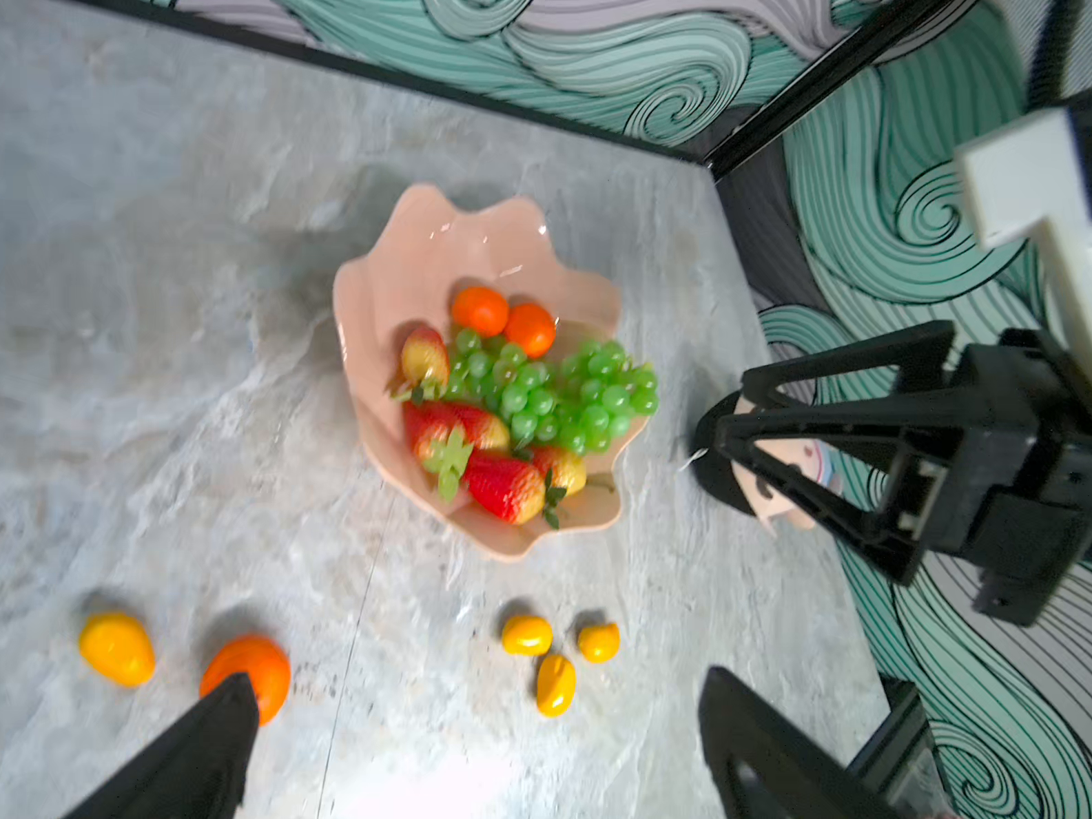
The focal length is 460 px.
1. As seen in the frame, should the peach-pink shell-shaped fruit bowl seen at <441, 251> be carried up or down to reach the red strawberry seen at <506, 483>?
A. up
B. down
B.
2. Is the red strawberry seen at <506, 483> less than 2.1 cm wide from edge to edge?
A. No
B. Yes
A.
